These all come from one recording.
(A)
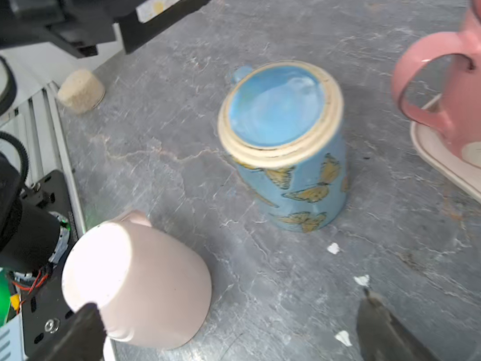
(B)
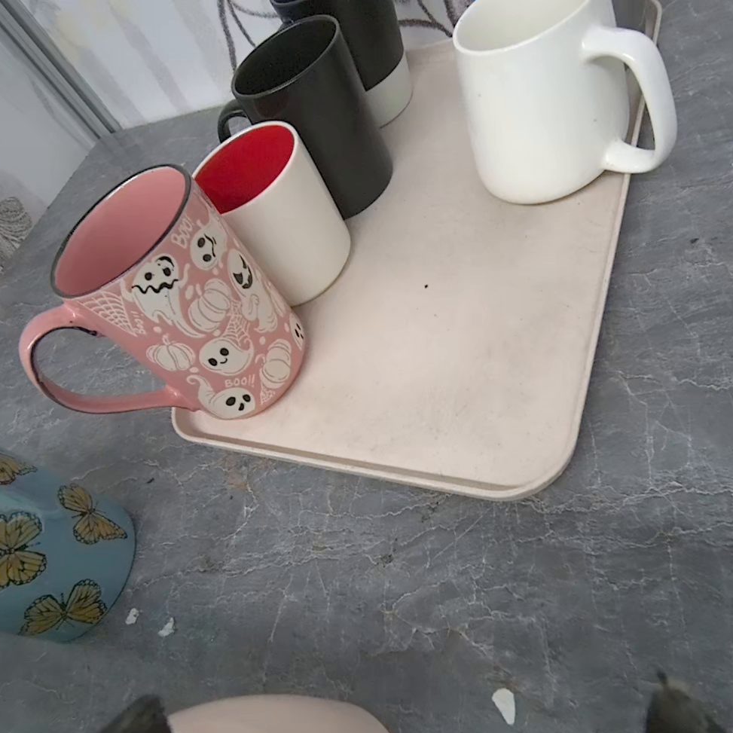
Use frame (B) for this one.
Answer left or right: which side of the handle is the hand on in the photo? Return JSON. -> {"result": "left"}
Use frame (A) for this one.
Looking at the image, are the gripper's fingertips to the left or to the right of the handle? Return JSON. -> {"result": "left"}
